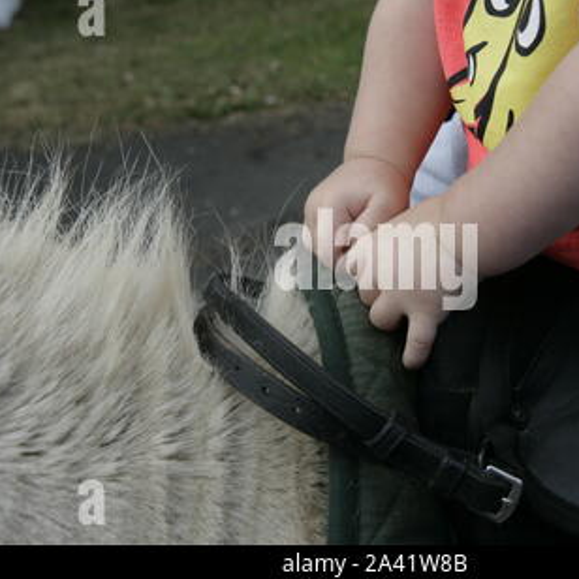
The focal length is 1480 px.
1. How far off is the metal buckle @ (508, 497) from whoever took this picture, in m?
~0.815 m
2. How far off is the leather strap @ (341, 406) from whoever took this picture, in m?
~0.795 m
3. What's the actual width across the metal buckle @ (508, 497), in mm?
~22 mm
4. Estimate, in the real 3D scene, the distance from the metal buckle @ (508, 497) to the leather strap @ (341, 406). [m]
~0.107 m
